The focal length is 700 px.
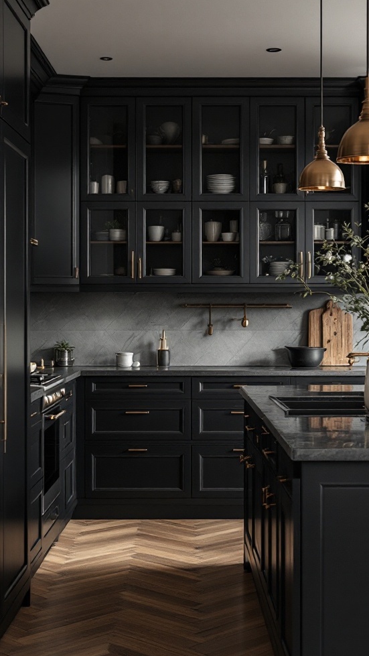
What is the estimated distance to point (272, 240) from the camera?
495 centimetres

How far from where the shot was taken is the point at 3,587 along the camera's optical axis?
2816 mm

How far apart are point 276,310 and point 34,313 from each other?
1.82m

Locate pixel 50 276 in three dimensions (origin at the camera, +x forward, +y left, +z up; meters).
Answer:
(4.84, 0.92, 0.35)

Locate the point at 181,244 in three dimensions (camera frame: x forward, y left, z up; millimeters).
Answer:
(4942, 19, 584)

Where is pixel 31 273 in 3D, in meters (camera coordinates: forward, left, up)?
(4.80, 1.05, 0.38)

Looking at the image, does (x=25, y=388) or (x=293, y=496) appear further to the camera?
(x=25, y=388)

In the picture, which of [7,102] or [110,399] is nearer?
[7,102]

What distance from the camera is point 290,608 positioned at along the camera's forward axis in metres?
2.20

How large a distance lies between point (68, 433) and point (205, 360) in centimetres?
130

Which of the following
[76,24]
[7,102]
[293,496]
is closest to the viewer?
[293,496]

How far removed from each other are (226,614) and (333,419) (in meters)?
1.14

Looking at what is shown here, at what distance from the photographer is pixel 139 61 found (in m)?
4.51

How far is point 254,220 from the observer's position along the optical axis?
492 centimetres

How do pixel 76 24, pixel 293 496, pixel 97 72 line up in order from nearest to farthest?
pixel 293 496 → pixel 76 24 → pixel 97 72

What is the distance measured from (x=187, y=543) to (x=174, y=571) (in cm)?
51

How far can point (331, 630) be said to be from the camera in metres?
2.10

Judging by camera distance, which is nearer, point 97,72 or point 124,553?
point 124,553

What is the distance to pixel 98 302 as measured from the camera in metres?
5.31

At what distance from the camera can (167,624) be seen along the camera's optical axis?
3.08 meters

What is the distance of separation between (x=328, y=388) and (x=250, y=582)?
1063mm

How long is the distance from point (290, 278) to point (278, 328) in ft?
1.70

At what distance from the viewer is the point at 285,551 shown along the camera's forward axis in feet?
7.62
